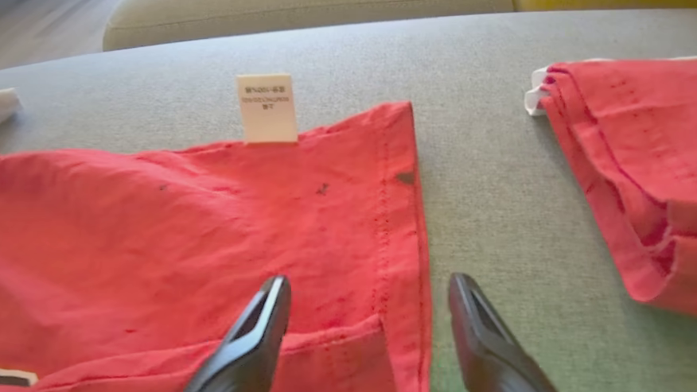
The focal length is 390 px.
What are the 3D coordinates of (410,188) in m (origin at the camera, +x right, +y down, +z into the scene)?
(0.027, -0.003, 0.168)

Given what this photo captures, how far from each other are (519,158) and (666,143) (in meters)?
0.058

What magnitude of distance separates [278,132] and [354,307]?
0.101 metres

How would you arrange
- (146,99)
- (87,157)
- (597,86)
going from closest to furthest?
(597,86) → (87,157) → (146,99)

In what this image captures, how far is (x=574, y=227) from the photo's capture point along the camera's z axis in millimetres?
154

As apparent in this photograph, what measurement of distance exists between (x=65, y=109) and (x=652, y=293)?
34.7cm

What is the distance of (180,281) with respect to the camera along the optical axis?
0.149 metres

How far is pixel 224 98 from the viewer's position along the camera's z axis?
25.8cm

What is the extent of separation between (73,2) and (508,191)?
7.643ft

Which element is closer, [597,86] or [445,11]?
[597,86]

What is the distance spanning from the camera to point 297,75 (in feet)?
0.886

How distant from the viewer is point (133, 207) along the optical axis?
171mm

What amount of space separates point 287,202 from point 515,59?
0.179 metres

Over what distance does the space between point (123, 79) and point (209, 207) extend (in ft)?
0.655

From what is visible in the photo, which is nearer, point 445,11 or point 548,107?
point 548,107

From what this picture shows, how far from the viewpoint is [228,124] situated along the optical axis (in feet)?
0.768

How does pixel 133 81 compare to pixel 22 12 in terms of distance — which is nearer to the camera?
pixel 133 81

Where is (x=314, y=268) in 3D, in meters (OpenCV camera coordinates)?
(-0.013, 0.027, 0.146)

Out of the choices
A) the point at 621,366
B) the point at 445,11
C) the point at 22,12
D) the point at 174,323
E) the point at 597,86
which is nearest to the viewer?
the point at 621,366

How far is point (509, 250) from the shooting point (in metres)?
0.150

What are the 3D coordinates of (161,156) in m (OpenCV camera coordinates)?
(-0.094, -0.019, 0.204)

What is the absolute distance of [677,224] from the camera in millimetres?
106

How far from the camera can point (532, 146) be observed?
0.190 m
